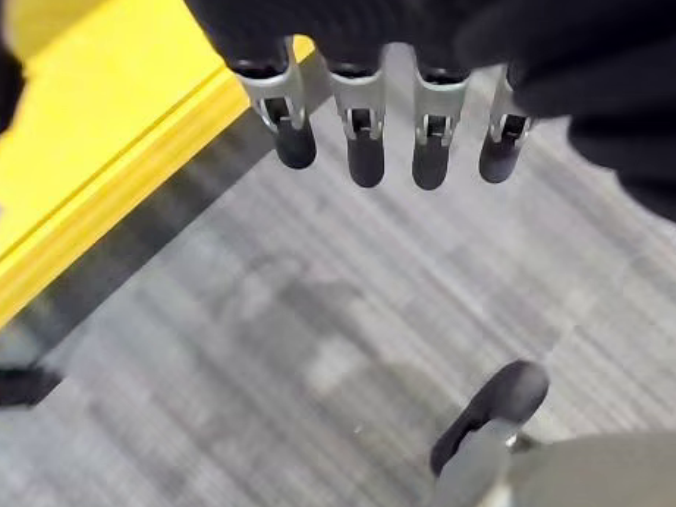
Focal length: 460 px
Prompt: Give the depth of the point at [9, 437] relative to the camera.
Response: around 61.8 cm

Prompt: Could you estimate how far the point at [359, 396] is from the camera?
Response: around 58.7 cm

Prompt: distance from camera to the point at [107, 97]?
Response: around 49.2 cm

